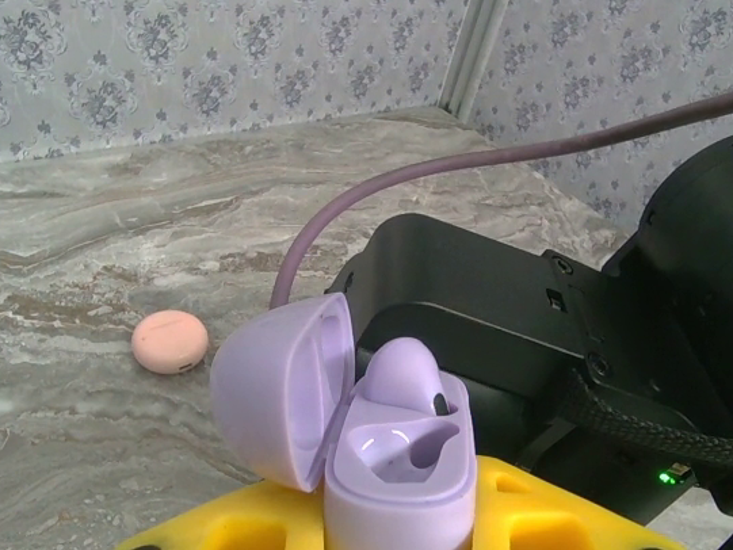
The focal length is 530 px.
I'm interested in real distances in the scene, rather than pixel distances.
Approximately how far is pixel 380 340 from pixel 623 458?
0.222 feet

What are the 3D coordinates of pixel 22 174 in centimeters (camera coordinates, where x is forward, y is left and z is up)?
(48.5, 31.0, 9.1)

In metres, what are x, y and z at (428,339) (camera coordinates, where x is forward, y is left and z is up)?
(0.124, -0.015, -0.015)

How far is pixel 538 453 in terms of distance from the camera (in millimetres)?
131

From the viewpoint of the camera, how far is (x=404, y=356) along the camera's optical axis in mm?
74

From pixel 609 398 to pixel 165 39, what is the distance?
0.569 metres

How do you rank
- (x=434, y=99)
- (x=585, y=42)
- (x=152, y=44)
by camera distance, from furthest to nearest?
(x=434, y=99) → (x=585, y=42) → (x=152, y=44)

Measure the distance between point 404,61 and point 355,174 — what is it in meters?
0.269

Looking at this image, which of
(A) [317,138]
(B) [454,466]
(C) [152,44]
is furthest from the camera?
(A) [317,138]

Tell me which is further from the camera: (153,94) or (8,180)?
(153,94)

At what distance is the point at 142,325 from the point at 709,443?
338mm

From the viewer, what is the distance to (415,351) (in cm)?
7.4

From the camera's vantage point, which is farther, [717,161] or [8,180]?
[8,180]

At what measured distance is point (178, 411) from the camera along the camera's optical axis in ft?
1.129

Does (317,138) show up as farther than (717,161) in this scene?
Yes

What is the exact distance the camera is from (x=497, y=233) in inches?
23.54

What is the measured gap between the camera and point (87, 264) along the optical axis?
423 millimetres

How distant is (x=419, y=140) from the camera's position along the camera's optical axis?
2.403 ft

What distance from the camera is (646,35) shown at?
65.8 centimetres

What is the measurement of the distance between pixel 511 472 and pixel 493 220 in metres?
0.563

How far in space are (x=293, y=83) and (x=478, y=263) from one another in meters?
0.604

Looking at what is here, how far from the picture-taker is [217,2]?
56.1 cm

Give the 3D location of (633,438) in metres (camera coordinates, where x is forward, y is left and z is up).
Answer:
(0.115, -0.059, -0.036)
